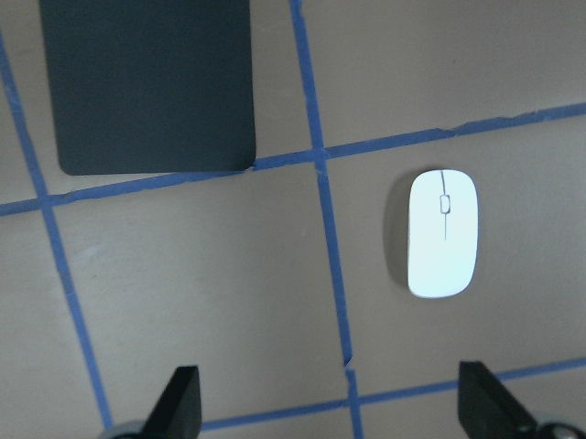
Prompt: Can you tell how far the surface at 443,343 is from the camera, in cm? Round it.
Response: 40 cm

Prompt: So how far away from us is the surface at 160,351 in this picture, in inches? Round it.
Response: 16 in

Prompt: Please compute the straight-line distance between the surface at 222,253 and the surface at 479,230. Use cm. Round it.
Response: 23 cm

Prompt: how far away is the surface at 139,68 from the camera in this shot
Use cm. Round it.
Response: 34 cm

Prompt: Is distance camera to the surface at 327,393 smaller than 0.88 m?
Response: yes

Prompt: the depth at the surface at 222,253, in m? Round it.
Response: 0.38 m

